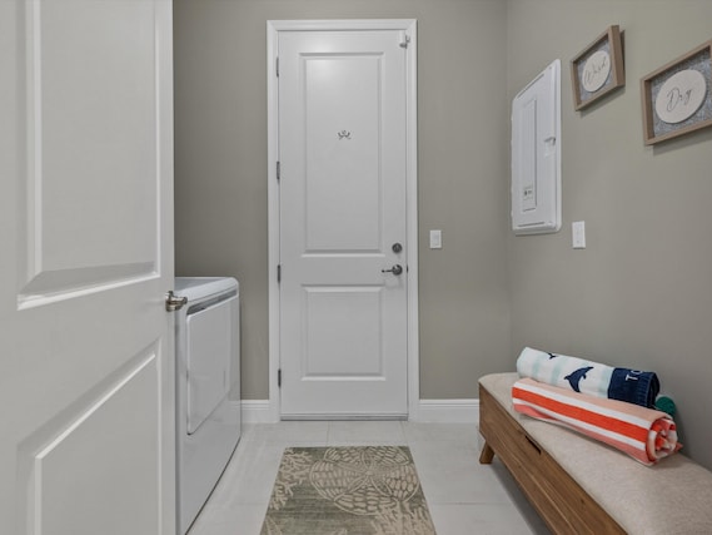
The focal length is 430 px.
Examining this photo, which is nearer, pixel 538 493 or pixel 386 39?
pixel 538 493

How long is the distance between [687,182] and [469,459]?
1531mm

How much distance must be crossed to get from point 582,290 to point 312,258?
144cm

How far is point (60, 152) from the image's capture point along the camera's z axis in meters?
0.59

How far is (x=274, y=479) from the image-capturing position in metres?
1.96

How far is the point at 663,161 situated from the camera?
1376 millimetres

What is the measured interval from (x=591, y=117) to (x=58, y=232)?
6.15 ft

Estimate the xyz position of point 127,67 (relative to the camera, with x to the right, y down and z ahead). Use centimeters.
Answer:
(-44, -39, 83)

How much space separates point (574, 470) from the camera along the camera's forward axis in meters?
1.19

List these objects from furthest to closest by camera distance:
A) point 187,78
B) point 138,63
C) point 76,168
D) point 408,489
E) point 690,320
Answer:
point 187,78 > point 408,489 > point 690,320 > point 138,63 > point 76,168

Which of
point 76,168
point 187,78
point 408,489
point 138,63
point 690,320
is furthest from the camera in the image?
point 187,78

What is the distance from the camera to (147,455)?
0.93 metres

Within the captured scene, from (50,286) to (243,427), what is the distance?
220cm

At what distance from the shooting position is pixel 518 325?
2.51 m

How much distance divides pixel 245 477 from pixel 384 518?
0.68 metres

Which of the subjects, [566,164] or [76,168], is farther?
[566,164]

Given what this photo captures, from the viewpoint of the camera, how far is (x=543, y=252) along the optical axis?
2.18 meters

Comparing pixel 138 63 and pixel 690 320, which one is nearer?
pixel 138 63

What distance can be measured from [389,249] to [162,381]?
1.75 meters

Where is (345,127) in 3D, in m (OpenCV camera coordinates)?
(-0.06, -0.84, 2.61)

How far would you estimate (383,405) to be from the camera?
2.63 m

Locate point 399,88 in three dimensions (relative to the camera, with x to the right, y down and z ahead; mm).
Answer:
(261, -1072, 2607)

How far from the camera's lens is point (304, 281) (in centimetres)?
261
